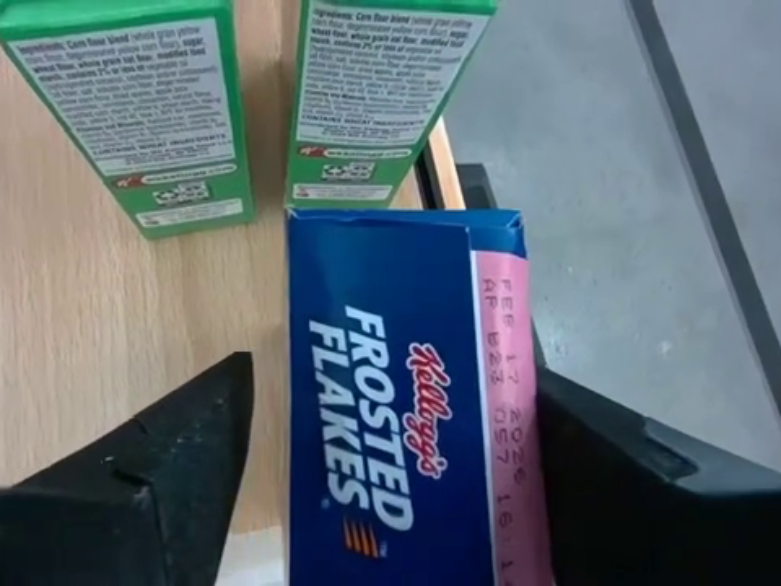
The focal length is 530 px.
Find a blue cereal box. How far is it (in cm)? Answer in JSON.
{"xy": [418, 510], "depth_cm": 7.6}
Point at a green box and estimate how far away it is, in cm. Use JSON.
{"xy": [126, 62], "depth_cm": 10.4}
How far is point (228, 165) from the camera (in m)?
0.156
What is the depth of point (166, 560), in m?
0.064
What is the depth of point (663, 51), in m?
1.508
